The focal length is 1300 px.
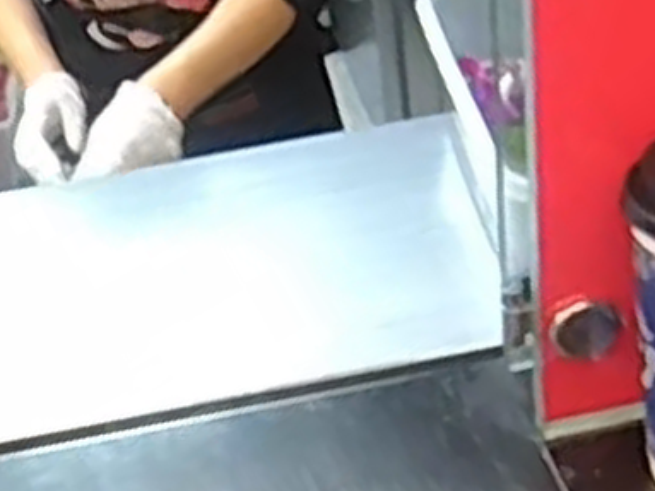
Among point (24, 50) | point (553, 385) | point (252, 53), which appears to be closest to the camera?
point (553, 385)

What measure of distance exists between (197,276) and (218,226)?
4.1cm

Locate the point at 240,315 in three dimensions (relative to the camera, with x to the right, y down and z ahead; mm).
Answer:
(-66, 53, 991)

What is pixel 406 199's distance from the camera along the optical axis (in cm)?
94.9

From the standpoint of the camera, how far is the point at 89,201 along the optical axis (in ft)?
3.231

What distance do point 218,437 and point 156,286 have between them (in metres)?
0.277

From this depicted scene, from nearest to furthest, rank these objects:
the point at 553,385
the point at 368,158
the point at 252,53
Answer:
the point at 553,385 < the point at 368,158 < the point at 252,53

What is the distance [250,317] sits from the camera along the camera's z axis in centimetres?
98.9

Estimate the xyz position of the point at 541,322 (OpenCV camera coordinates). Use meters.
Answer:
(0.110, 0.039, 0.670)

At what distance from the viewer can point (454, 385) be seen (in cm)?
75.0

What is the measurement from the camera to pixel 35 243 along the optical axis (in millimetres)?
989

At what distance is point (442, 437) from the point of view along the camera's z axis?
2.348 feet

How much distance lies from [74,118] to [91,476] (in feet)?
2.529

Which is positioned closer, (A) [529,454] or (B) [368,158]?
(A) [529,454]

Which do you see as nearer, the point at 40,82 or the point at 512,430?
the point at 512,430

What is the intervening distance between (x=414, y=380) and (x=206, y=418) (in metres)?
0.121

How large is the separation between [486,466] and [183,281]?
14.32 inches

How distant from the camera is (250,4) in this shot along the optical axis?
1347 mm

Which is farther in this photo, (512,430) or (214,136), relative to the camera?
(214,136)

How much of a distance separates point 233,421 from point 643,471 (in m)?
0.228

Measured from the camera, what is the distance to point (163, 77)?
1.313m

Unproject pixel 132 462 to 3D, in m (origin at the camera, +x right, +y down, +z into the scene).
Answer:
(-0.107, 0.119, 0.721)

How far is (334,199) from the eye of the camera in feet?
3.164
